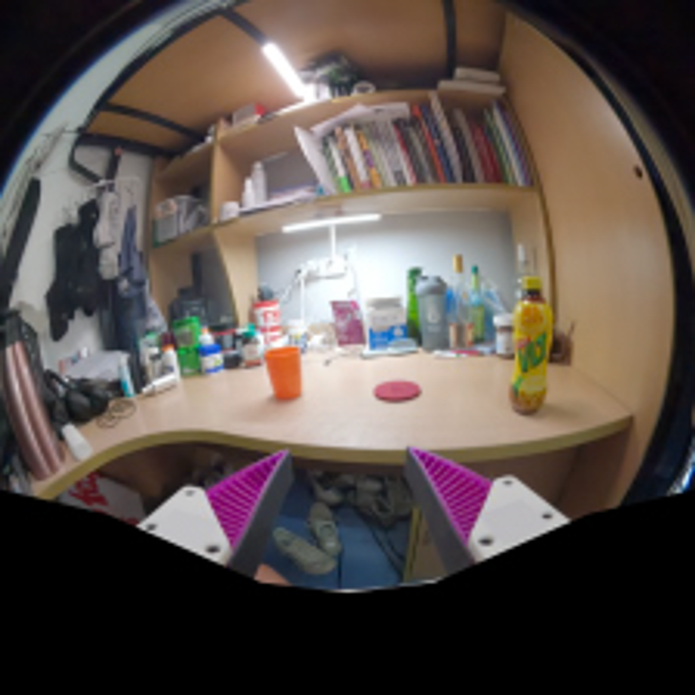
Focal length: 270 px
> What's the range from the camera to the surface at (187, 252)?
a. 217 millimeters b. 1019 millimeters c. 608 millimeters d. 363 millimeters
b
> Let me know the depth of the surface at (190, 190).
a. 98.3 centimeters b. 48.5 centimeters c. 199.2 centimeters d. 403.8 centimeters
a
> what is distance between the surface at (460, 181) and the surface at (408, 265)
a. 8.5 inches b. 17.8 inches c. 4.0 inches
b
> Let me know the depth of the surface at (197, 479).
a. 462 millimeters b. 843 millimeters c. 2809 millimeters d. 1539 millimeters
b
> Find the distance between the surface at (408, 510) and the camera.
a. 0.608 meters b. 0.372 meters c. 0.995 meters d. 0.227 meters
c
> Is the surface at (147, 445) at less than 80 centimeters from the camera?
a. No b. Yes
b
